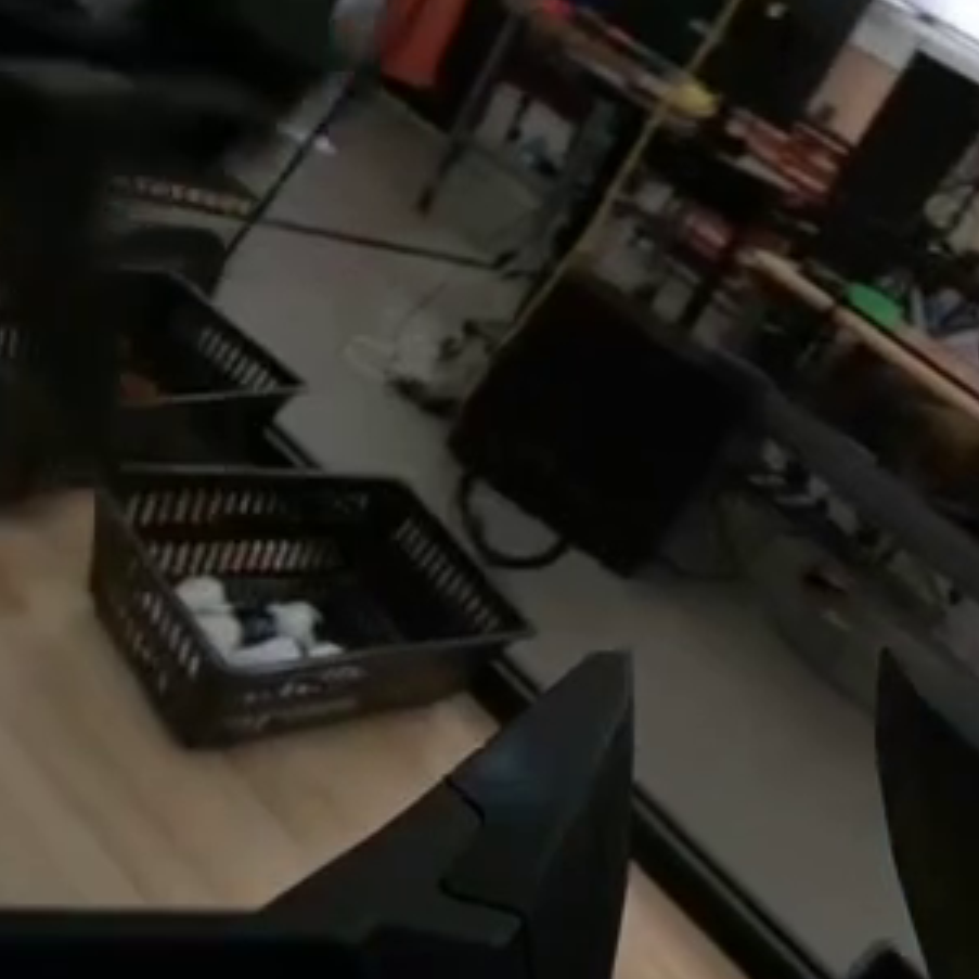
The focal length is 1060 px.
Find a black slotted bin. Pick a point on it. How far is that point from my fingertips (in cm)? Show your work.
Where the fingertips would meet: pixel (753, 683), depth ≈ 10.9 cm
Black slotted bin: pixel (333, 544), depth ≈ 49.7 cm
Forward = object depth − fingertip depth = 49.7 − 10.9 = 38.8 cm
Right of the fingertips ≈ -16.0 cm
Down from the fingertips ≈ 0.1 cm
Total distance = √(forward² + right² + down²) = √(38.8² + (-16.0)² + 0.1²) = 42.0 cm
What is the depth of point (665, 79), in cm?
281.1
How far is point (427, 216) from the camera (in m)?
4.37
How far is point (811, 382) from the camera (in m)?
2.88
